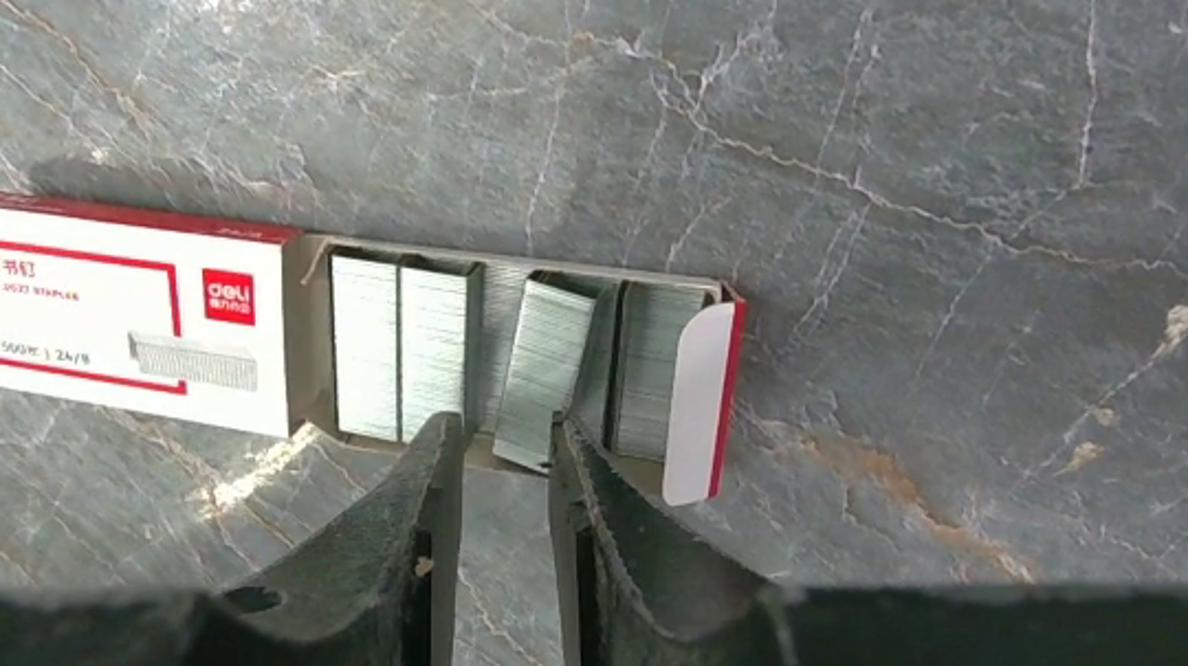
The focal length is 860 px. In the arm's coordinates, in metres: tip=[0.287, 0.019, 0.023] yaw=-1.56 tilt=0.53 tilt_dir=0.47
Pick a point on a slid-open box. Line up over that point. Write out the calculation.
Slid-open box: at (251, 328)
Spot straight below the gripper: (515, 410)
Gap right in the image ≈ -0.047 m
Gap up in the image ≈ 0.016 m
Image right, in the arm's axes = (cos(yaw), sin(yaw)) = (cos(-1.56), sin(-1.56)) = (0.011, -1.000)
Image up, in the arm's axes = (-sin(yaw), cos(yaw)) = (1.000, 0.011)
Move = gap right × image right + gap up × image up = -0.047 × (0.011, -1.000) + 0.016 × (1.000, 0.011) = (0.015, 0.047) m
Goal = tip + move = (0.287, 0.019) + (0.015, 0.047) = (0.302, 0.066) m
Distance to move = √(0.015² + 0.047²) = 0.049 m
Lined up already (within 0.02 m)? 0.049 ≥ 0.02, so no
